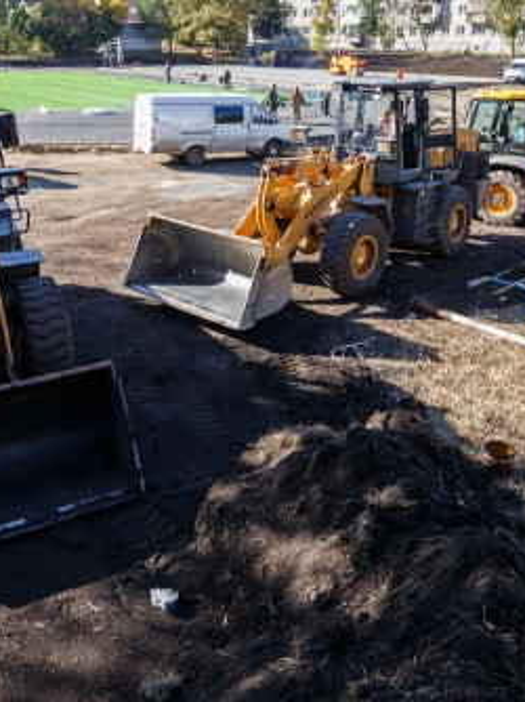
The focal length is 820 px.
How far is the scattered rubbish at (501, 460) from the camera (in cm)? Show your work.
Edge pixels: (499, 439), (499, 477)
Real span: about 30.7 cm
Span in the image = 477 - 439 = 38 px
Depth = focal length * real span / span in the image = 820 * 30.7 / 38 = 662.5 cm
